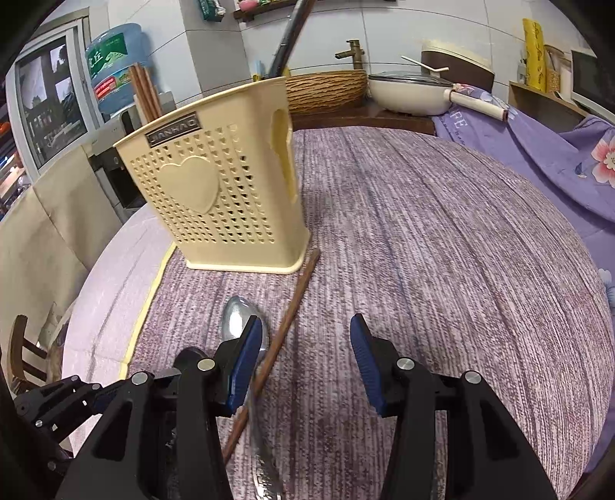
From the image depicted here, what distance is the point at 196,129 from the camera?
12.1 centimetres

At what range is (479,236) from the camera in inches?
8.02

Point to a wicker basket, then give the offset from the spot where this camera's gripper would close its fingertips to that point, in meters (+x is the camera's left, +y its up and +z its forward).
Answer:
(327,90), offset (-0.060, 0.562, 0.468)

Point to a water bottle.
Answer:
[112,65]

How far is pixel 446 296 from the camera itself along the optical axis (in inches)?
6.53

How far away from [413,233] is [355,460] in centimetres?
20.5

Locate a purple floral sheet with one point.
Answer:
[557,153]

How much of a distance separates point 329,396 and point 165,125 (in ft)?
0.683

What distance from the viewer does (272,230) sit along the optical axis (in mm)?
180

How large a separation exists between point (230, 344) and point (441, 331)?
0.143m

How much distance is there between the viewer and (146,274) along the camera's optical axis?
0.248 meters

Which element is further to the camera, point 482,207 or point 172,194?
point 482,207

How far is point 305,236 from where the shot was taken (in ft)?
0.743

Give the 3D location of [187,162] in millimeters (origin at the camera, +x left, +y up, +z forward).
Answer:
(83, 67, 139)

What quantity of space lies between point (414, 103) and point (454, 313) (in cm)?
64.7

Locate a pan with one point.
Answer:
[407, 92]

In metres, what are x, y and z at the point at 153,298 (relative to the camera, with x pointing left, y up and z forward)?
(0.168, -0.043, 0.217)

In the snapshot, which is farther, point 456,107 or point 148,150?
point 456,107

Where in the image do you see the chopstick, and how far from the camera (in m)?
[291,307], 0.184 m

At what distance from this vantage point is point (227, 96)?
103 mm

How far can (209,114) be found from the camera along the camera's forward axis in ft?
0.368

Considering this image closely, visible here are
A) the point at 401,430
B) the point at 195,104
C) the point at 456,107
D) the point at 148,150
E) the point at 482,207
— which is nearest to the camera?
the point at 401,430
